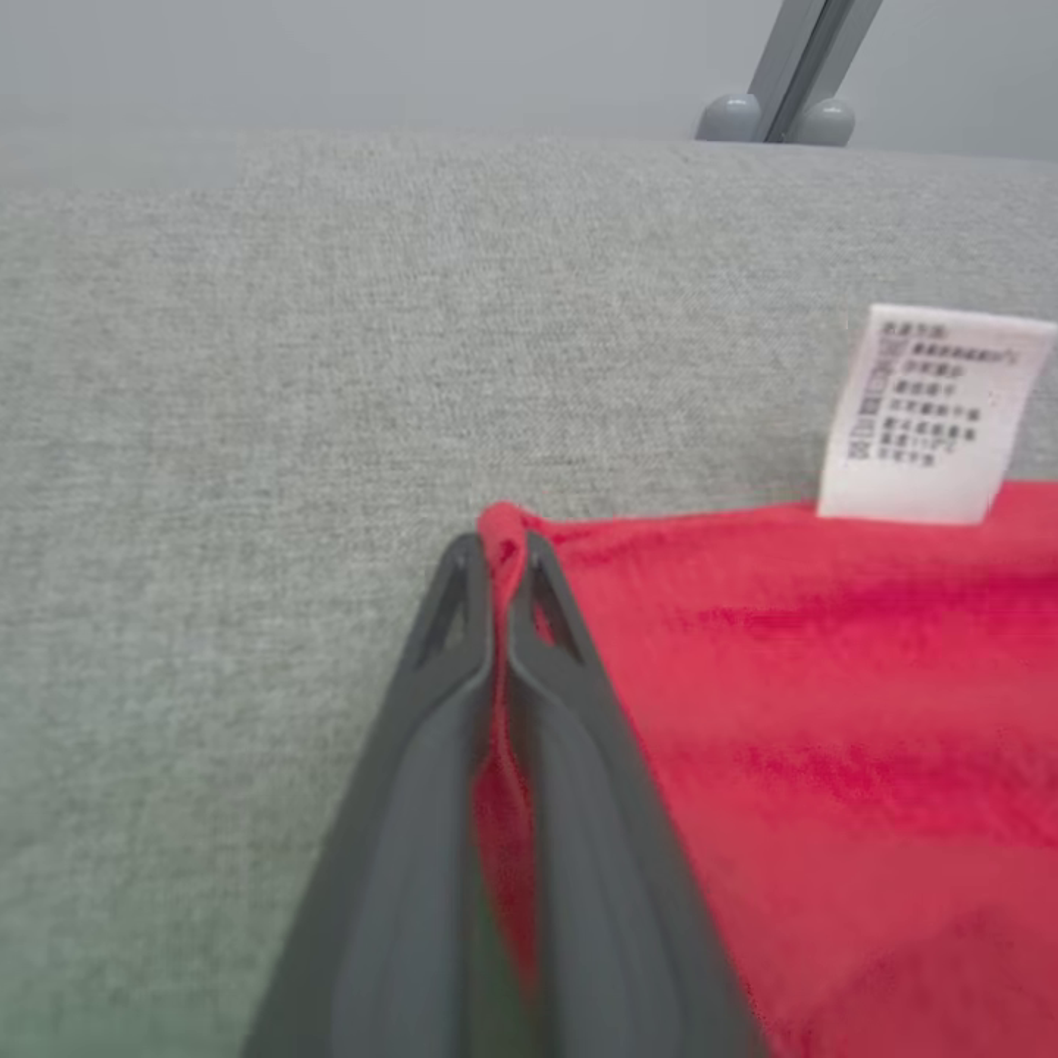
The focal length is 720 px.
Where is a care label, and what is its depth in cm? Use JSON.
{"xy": [901, 423], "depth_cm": 10.7}
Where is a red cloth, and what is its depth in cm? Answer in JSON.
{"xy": [1051, 739], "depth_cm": 9.3}
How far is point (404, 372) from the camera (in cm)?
12.7
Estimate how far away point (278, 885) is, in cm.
8.0
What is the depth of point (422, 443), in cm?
11.8
